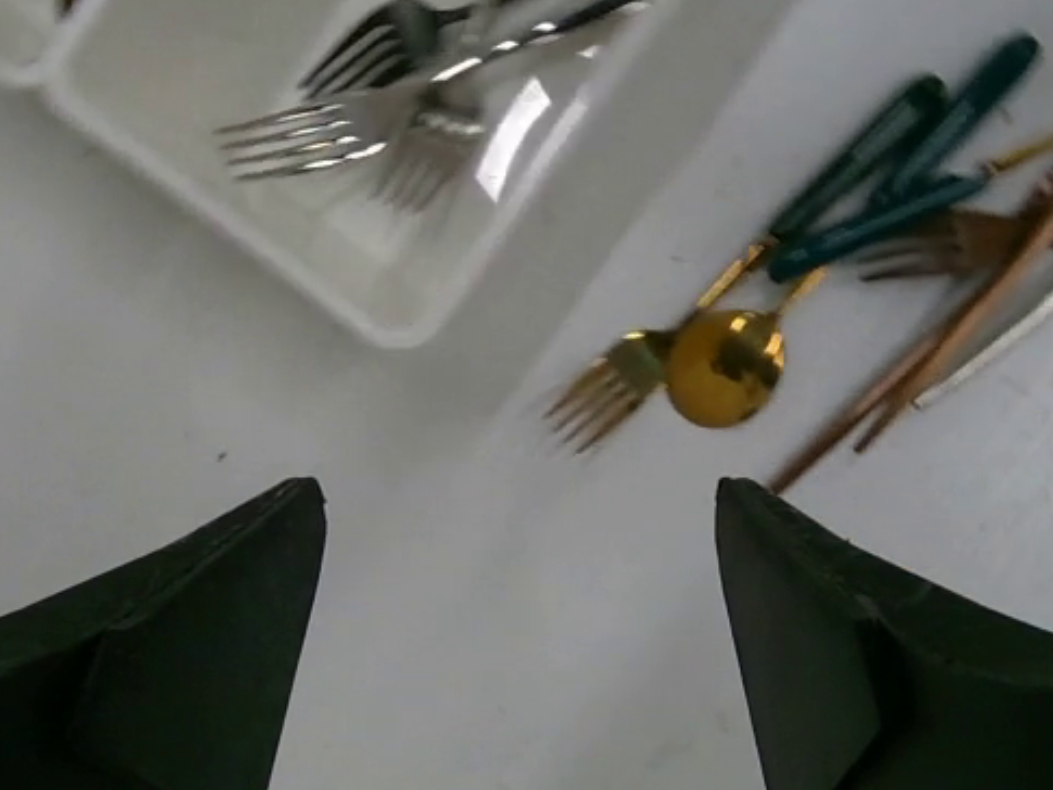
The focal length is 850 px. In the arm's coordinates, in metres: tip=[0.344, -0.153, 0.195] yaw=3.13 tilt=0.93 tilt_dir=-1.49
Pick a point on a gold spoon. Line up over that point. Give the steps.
Gold spoon: at (726, 361)
Spot straight below the gripper: (593, 464)
Offset right in the image ~ 0.051 m
Offset up in the image ~ 0.039 m
Image right, in the arm's axes = (cos(yaw), sin(yaw)) = (cos(3.13), sin(3.13)) = (-1.000, 0.012)
Image up, in the arm's axes = (-sin(yaw), cos(yaw)) = (-0.012, -1.000)
Move = offset right * image right + offset up * image up = 0.051 * (-1.000, 0.012) + 0.039 * (-0.012, -1.000) = (-0.051, -0.038) m
Goal = tip + move = (0.344, -0.153) + (-0.051, -0.038) = (0.293, -0.191) m
Length of the move = sqrt((-0.051)**2 + (-0.038)**2) = 0.064 m
Lined up already (within 0.02 m)? 0.064 >= 0.02, so no
